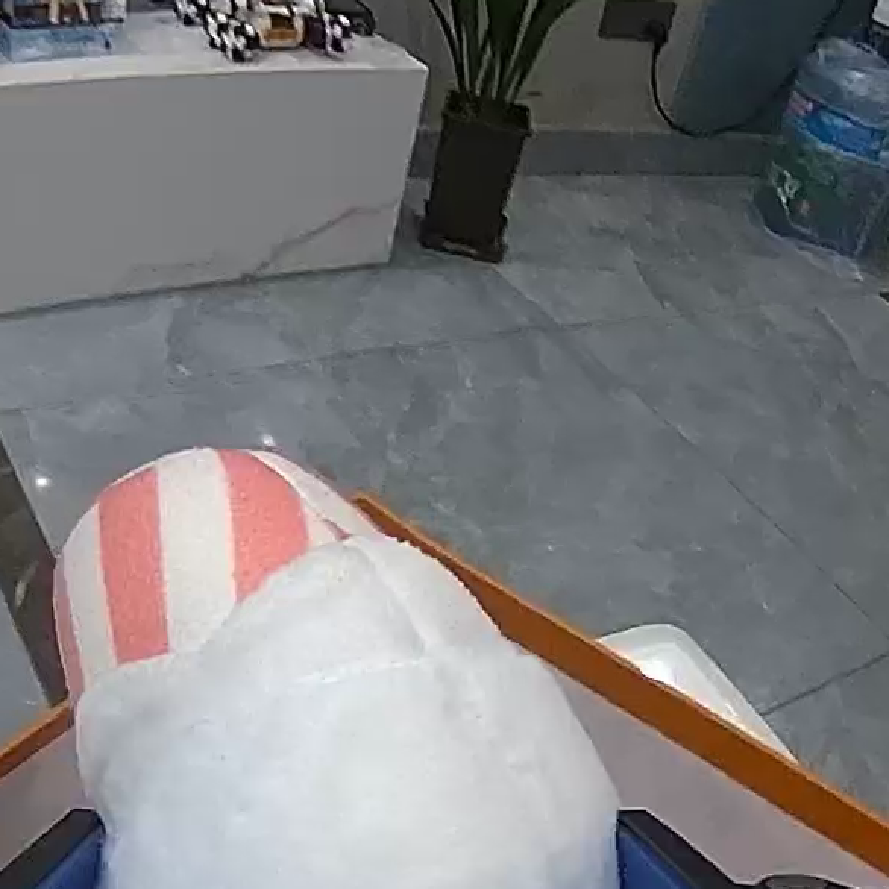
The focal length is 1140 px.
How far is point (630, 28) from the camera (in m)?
1.853
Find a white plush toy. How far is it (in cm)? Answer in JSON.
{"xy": [357, 807], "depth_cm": 11.6}
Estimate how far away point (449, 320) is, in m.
1.503
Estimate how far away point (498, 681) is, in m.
0.130
